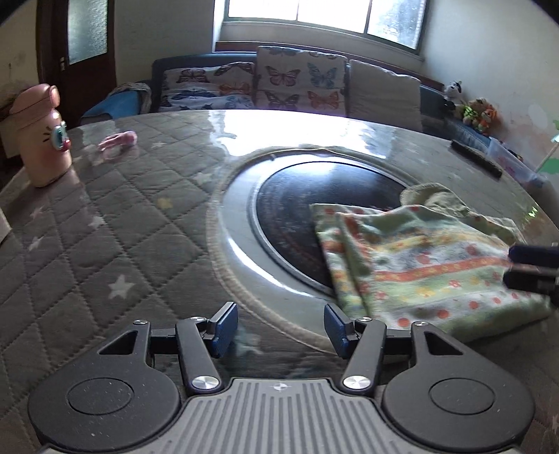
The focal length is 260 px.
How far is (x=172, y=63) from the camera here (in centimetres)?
132.8

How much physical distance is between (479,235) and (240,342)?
0.874ft

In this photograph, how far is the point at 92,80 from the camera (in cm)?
142.7

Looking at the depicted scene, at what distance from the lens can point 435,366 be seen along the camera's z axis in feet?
0.191

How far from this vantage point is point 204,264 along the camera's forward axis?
202 mm

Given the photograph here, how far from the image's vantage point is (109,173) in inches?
11.33

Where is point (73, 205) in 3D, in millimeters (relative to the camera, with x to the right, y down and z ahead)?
(-253, -48, 237)

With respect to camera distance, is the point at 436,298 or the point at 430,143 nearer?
the point at 436,298

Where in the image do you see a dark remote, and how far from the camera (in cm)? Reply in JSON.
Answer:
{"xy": [477, 162], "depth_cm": 50.1}

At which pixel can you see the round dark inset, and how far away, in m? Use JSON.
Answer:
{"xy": [288, 209], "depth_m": 0.268}

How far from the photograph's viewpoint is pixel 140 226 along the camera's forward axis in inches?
8.83

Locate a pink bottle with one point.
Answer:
(40, 139)

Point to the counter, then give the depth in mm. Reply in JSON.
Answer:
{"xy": [87, 223], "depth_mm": 218}

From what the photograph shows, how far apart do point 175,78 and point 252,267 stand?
172.1 centimetres

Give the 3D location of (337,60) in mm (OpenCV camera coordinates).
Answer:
(374, -1236, 1390)

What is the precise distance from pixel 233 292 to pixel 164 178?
0.603 feet

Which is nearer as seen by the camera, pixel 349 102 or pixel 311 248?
pixel 311 248

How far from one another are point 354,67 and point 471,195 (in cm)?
158.2

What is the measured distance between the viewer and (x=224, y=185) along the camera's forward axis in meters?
0.283

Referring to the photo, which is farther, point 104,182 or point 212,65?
point 212,65

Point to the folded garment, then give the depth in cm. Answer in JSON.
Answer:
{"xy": [429, 265], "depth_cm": 19.8}

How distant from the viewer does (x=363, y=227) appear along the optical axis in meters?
0.232
